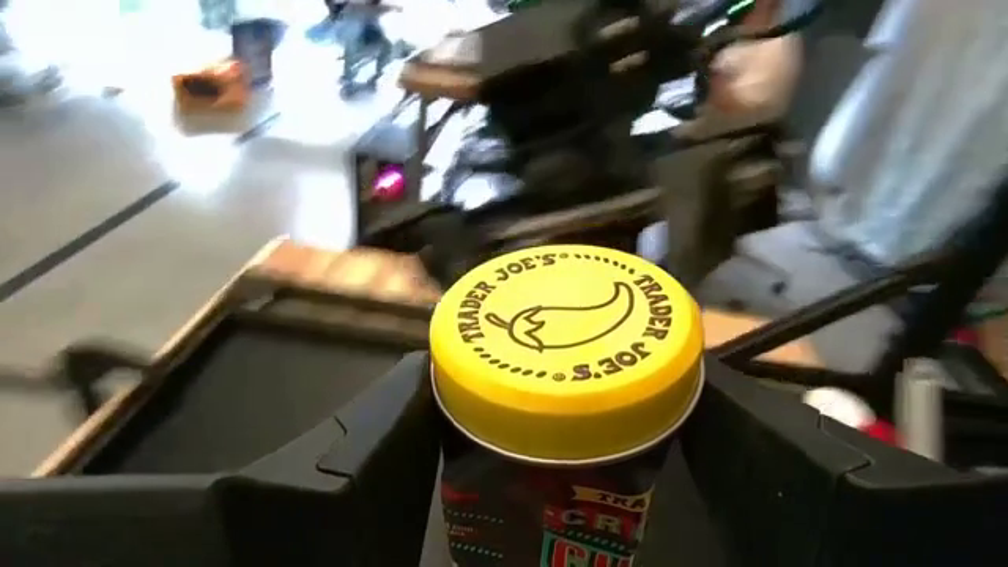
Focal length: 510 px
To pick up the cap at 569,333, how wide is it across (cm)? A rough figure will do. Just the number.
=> 4
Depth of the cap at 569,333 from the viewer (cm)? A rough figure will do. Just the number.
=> 8
